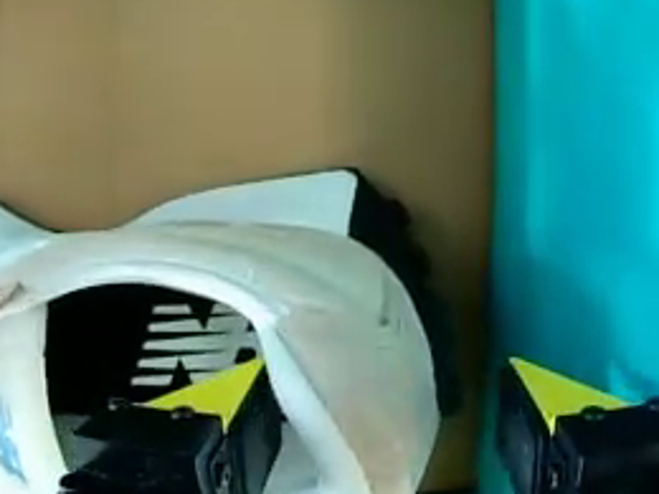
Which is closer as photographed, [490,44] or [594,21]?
[594,21]

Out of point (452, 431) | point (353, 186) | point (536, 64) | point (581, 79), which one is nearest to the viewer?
point (581, 79)

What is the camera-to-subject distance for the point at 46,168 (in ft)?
0.63

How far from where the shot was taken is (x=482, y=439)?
0.21 meters

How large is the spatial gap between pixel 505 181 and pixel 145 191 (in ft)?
0.43

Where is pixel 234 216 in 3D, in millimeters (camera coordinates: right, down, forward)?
(-31, -9, 172)

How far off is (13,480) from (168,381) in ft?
0.21

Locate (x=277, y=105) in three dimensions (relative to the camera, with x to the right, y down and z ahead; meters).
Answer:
(-0.019, -0.050, 0.186)

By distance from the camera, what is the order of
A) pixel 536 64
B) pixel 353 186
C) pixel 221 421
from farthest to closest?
1. pixel 353 186
2. pixel 536 64
3. pixel 221 421

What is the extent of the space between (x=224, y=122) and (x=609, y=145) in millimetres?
131

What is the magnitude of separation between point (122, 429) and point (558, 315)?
116 millimetres

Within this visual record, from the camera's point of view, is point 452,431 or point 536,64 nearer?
point 536,64

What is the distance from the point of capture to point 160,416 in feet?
0.31

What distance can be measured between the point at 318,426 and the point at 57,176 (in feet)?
0.50

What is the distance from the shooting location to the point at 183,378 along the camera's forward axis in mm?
162

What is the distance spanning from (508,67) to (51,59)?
17.5 cm

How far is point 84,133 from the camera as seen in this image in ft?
0.62

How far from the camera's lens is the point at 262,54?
0.600 feet

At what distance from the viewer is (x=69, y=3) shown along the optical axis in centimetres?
17.8

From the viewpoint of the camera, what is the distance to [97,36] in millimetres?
181

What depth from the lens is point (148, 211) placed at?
0.19 metres

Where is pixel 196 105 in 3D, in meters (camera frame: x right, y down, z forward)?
(-0.049, -0.050, 0.186)

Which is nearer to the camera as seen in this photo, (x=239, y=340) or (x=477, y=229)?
(x=239, y=340)
